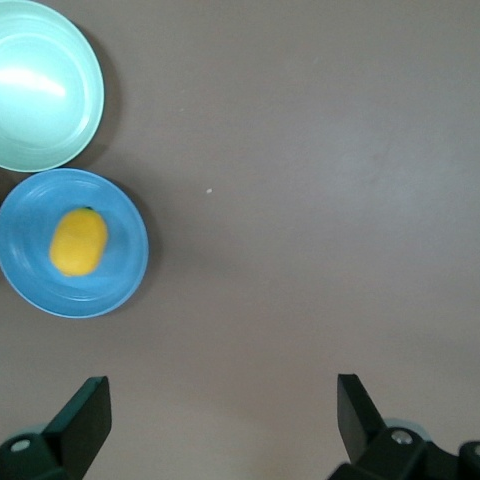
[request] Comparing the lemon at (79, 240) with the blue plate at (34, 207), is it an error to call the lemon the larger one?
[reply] yes
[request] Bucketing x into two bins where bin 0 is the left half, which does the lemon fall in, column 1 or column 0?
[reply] column 0
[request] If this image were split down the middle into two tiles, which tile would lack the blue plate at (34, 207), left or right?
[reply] right
